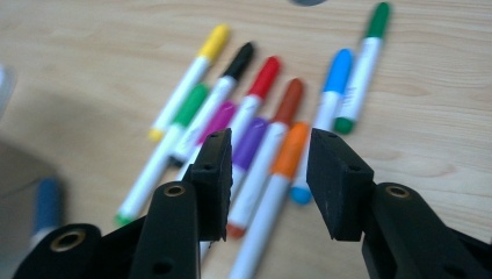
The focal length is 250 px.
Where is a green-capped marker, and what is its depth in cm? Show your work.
Location: (359, 79)
Opposite edges: (355, 65), (372, 71)
Size in pixels = √((372 − 355)² + (71 − 65)²) = 18 px
Actual size ≈ 1.4 cm
Depth = focal length × actual size / size in pixels = 250 × 1.4 / 18 = 19.4 cm
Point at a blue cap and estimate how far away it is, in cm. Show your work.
Location: (337, 78)
Opposite edges: (330, 68), (348, 74)
Size in pixels = √((348 − 330)² + (74 − 68)²) = 19 px
Actual size ≈ 1.5 cm
Depth = focal length × actual size / size in pixels = 250 × 1.5 / 19 = 19.7 cm
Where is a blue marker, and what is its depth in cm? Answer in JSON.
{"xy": [332, 93], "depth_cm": 19.6}
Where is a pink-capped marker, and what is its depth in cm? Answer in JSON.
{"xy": [223, 116], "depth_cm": 20.8}
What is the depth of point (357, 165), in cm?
7.7
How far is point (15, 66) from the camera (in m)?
0.318
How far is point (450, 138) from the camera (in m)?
0.179
